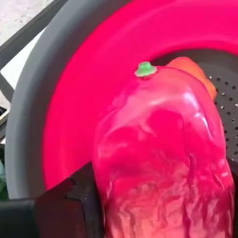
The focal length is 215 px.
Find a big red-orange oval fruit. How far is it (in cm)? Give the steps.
Position in the image: (159, 145)
Edge pixels: (92, 161), (225, 144)
Span in the image = sqrt((225 - 92)**2 + (161 - 144)**2) = 134 px
Real span ~ 4.6 cm
Distance from the camera = focal length * real span / span in the image = 215 * 4.6 / 134 = 7.4 cm
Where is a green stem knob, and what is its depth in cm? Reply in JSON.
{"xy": [145, 69], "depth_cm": 7.7}
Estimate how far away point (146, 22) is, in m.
0.112
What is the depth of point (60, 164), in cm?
12.1
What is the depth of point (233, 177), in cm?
7.8
